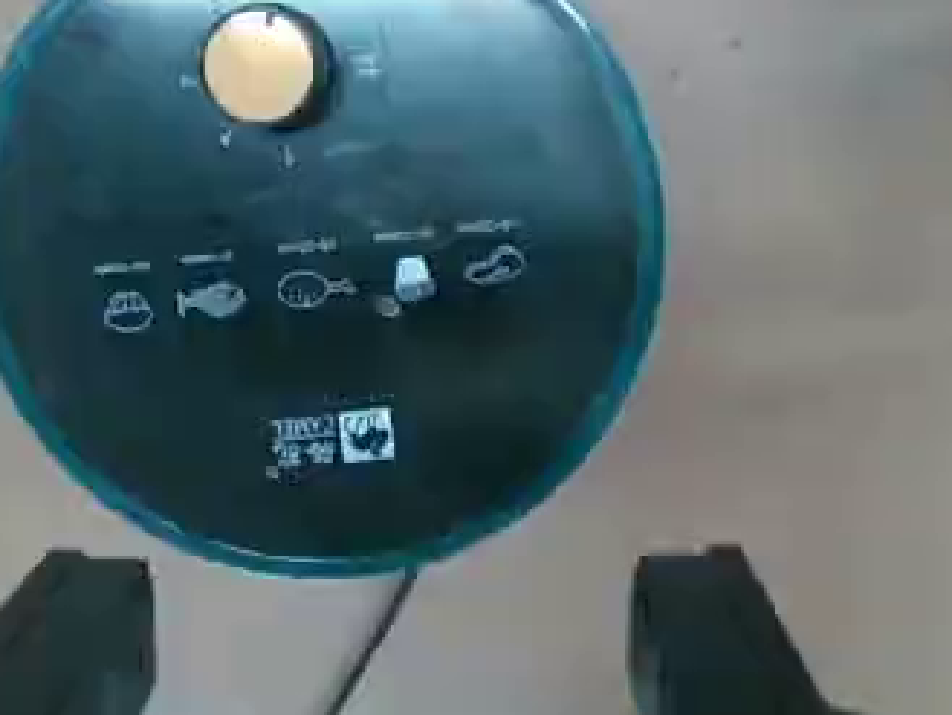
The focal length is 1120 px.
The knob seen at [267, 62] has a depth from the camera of 0.305m.
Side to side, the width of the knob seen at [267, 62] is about 0.033m.
